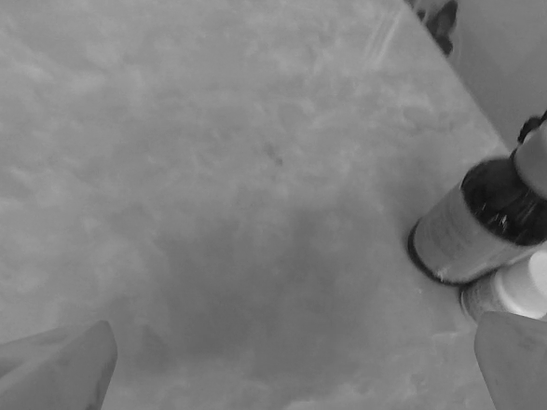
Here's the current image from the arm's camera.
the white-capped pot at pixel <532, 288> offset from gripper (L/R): 10.7 centimeters to the right
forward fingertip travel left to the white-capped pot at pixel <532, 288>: 5.9 centimeters
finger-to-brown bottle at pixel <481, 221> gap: 10.8 centimeters
